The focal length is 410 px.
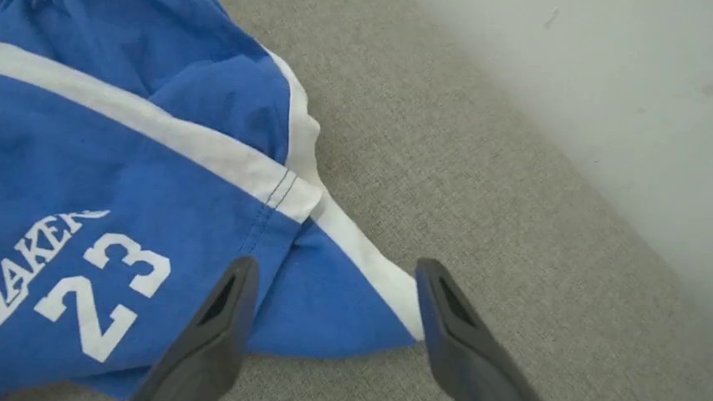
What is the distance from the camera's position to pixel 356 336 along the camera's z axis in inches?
6.93

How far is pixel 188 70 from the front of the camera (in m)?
0.192

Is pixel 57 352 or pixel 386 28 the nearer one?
pixel 57 352

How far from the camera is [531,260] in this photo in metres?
0.246

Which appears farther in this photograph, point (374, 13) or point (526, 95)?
point (526, 95)

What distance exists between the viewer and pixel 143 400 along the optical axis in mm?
65

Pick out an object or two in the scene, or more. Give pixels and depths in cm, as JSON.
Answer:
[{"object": "garment", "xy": [57, 169], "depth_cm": 16.5}]

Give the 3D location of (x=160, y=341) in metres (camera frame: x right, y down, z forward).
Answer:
(-0.073, 0.052, 0.148)

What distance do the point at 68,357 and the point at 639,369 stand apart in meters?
0.282

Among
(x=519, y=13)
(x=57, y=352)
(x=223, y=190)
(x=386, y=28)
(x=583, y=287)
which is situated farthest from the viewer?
(x=519, y=13)

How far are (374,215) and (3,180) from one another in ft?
0.555

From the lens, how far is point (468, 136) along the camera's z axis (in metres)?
0.279

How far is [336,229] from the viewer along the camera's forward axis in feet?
0.646

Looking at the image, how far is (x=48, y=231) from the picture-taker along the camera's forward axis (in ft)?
0.495

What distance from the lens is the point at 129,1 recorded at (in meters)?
0.209

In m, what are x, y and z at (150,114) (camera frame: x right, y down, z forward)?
(-0.091, -0.038, 0.179)

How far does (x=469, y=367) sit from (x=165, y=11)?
223 millimetres

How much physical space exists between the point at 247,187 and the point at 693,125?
335mm
